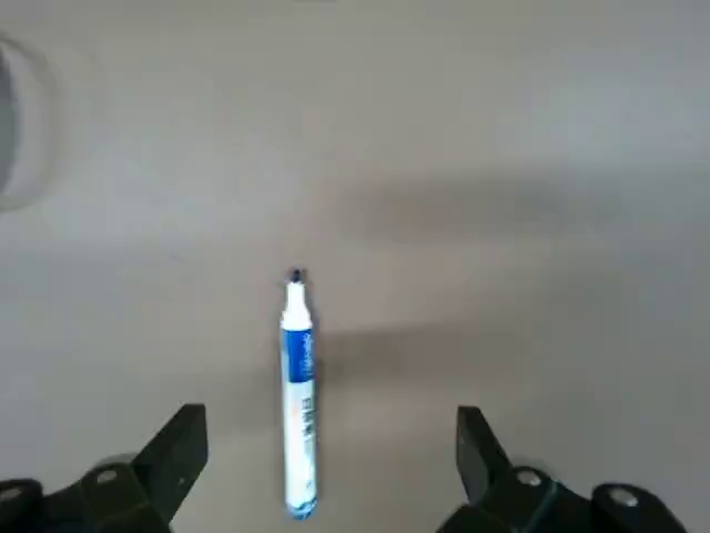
[INFO] the marker @ (298, 411) depth value: 23 centimetres.
[INFO] L/R of the marker @ (298, 411) w.r.t. gripper: Left.
